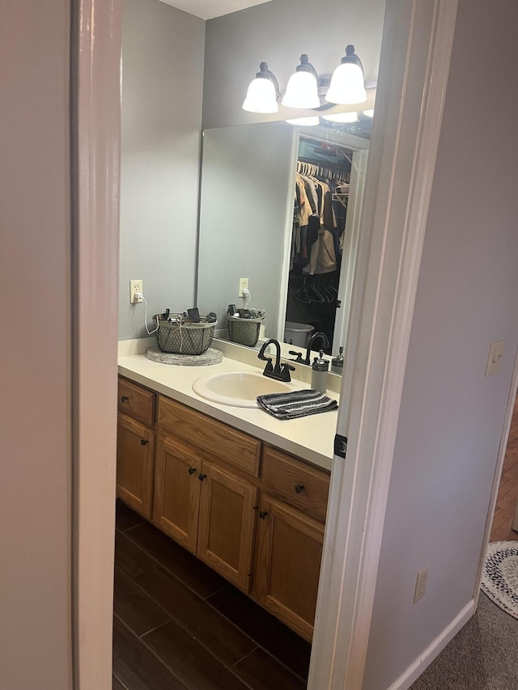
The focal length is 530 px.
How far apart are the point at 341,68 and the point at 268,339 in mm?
1255

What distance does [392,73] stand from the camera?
1.15 metres

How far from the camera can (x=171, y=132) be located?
2.68 metres

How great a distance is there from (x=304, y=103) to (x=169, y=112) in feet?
2.48

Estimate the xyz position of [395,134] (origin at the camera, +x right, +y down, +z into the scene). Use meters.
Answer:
(0.30, -0.46, 1.16)

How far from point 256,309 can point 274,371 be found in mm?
423

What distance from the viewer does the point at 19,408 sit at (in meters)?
0.59

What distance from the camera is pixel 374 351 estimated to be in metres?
1.27

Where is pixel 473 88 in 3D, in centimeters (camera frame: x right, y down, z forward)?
(52, -62, 128)

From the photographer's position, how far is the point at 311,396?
2.17 metres

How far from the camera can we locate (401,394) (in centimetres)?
133

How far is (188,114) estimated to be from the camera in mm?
2730

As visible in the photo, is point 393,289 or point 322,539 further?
point 322,539

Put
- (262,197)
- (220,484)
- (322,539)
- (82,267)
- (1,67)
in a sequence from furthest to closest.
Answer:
(262,197) → (220,484) → (322,539) → (82,267) → (1,67)

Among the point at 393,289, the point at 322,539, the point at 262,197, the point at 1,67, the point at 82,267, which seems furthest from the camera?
the point at 262,197

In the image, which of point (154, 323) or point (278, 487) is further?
point (154, 323)

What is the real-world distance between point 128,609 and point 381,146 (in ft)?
6.22

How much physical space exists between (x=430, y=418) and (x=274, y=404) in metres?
0.70

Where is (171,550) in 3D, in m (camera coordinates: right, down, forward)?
(-0.41, 0.96, 2.45)

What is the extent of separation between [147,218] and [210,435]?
1.22 meters

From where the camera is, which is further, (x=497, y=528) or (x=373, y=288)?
(x=497, y=528)

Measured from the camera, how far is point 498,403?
1.89 m

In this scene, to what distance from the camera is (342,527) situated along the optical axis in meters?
1.39
